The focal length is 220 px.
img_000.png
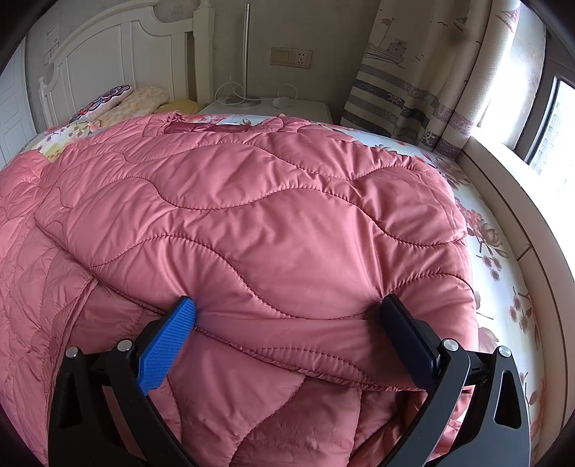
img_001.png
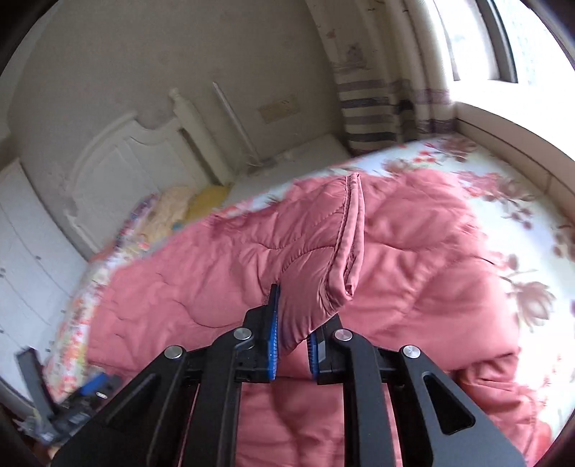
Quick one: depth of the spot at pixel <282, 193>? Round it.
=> about 15 inches
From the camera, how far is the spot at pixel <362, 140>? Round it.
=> about 27 inches
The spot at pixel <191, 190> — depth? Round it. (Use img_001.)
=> about 42 inches
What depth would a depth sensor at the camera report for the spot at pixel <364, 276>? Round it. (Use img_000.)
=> about 4 inches
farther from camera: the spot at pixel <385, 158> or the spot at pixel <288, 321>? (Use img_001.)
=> the spot at pixel <385, 158>
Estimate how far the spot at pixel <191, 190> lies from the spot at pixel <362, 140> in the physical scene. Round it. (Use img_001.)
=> about 34 inches
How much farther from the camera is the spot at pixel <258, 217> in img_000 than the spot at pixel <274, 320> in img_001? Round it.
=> 1 inch
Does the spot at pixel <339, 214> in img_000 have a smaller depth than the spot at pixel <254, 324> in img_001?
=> nope
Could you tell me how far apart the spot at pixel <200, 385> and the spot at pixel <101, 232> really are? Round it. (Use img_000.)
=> about 4 inches
